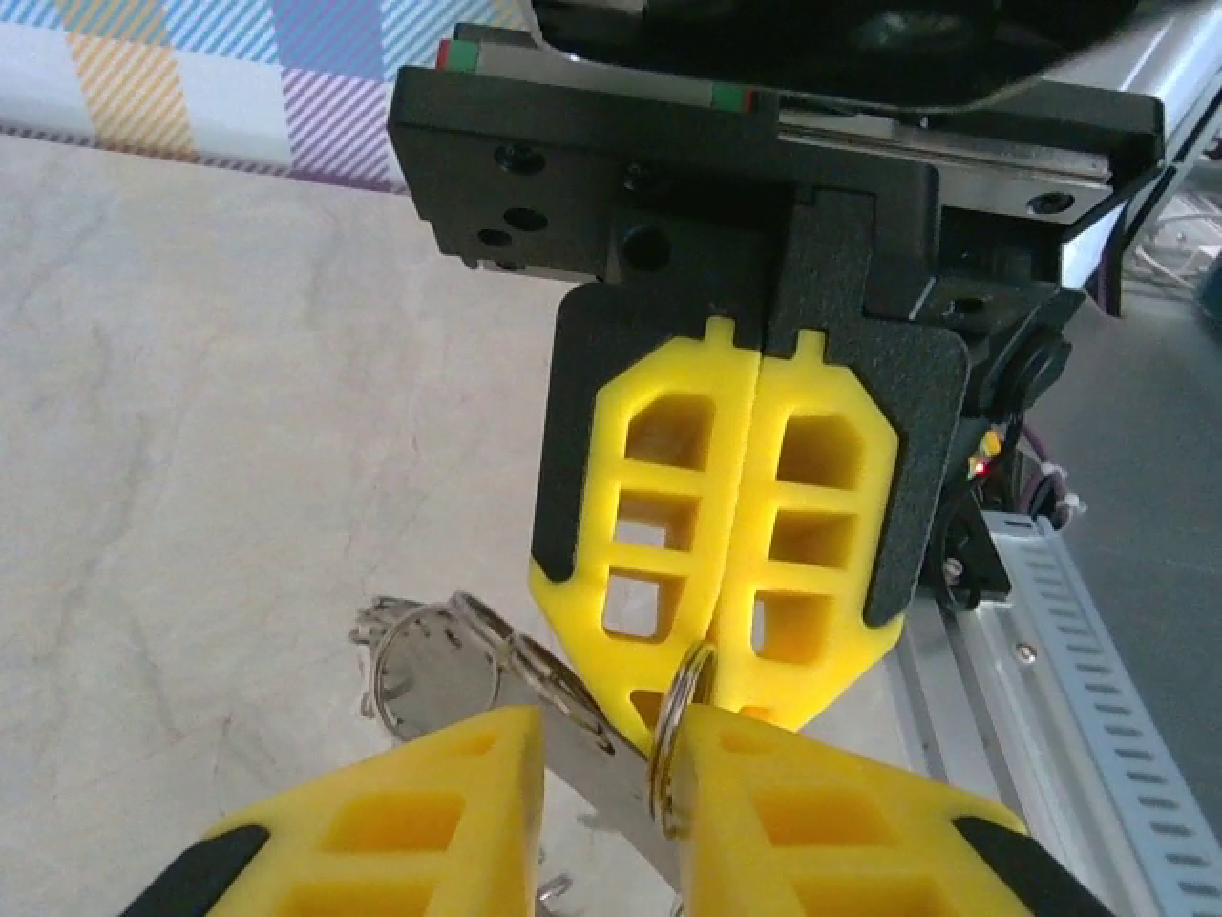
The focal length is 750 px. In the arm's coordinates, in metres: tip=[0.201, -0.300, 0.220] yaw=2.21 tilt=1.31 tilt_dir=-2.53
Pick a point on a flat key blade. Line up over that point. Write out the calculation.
Flat key blade: pixel (608, 768)
Going straight down, the gripper lands: below the picture
Offset right in the picture ≈ 0.002 m
Offset up in the picture ≈ 0.002 m
Picture right, in the arm's axes = (cos(yaw), sin(yaw)) = (cos(2.21), sin(2.21)) = (-0.597, 0.803)
Picture up, in the arm's axes = (-sin(yaw), cos(yaw)) = (-0.803, -0.597)
Move = offset right * picture right + offset up * picture up = 0.002 * (-0.597, 0.803) + 0.002 * (-0.803, -0.597) = (-0.003, 0.000) m
Goal = tip + move = (0.201, -0.300) + (-0.003, 0.000) = (0.198, -0.300) m
Distance to move = sqrt((-0.003)^2 + 0.000^2) = 0.003 m
Lined up before moving (within 0.02 m)? 0.003 < 0.02, so yes
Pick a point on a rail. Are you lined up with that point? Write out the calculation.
Rail: pixel (1070, 652)
Going straight down, the gripper lands: below the picture
Offset right in the picture ≈ 0.261 m
Offset up in the picture ≈ 0.171 m
Picture right, in the arm's axes = (cos(yaw), sin(yaw)) = (cos(2.21), sin(2.21)) = (-0.597, 0.803)
Picture up, in the arm's axes = (-sin(yaw), cos(yaw)) = (-0.803, -0.597)
Move = offset right * picture right + offset up * picture up = 0.261 * (-0.597, 0.803) + 0.171 * (-0.803, -0.597) = (-0.293, 0.107) m
Goal = tip + move = (0.201, -0.300) + (-0.293, 0.107) = (-0.092, -0.193) m
Distance to move = sqrt((-0.293)^2 + 0.107^2) = 0.312 m
Lined up (within 0.02 m)? 0.312 >= 0.02, so no
